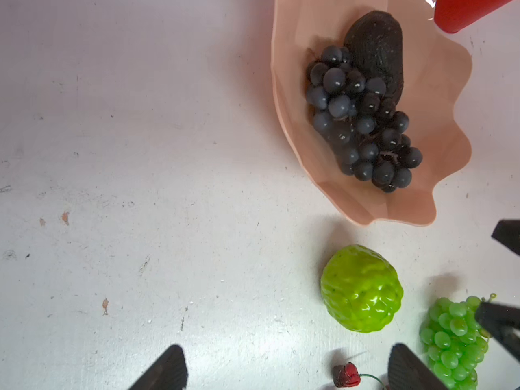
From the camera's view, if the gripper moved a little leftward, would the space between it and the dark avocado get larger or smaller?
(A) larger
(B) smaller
A
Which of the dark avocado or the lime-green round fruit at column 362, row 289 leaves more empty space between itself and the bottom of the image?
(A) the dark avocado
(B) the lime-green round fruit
A
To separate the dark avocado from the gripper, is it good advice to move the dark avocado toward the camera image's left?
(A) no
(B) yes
A
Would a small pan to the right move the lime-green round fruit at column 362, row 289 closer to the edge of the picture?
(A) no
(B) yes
A
